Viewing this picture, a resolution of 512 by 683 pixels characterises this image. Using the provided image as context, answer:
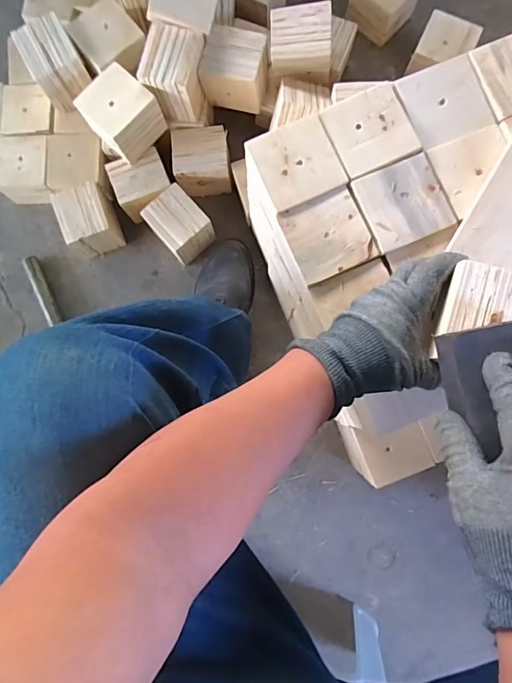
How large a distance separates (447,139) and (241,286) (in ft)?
1.158

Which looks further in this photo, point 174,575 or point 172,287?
point 172,287

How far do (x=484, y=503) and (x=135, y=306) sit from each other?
35.1 centimetres

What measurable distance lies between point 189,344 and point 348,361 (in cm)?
18.0

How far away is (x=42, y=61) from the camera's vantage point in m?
0.693

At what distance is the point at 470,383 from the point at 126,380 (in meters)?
0.260

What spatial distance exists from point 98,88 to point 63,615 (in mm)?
726

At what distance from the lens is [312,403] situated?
35.1cm

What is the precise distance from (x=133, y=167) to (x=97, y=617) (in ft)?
2.287

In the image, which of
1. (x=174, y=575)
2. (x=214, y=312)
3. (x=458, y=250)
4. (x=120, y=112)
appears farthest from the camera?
(x=120, y=112)

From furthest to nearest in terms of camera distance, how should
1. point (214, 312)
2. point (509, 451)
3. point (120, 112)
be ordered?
1. point (120, 112)
2. point (214, 312)
3. point (509, 451)

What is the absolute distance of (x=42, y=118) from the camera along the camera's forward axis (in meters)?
0.801

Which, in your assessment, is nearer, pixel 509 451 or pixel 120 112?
pixel 509 451

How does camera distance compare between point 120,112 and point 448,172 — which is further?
point 120,112

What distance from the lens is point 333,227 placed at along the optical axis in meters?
0.501

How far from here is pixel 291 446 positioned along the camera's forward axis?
1.097ft

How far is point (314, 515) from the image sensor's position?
29.71 inches

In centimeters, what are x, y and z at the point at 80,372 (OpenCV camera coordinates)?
(-11.9, 2.1, 30.0)

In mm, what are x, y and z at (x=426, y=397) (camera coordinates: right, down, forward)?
(182, 59, 473)

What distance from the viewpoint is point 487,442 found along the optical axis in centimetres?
33.7

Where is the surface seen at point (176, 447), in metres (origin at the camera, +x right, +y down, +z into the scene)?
(-0.051, 0.068, 0.284)

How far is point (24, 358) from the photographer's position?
0.307m

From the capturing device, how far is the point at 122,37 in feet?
2.304
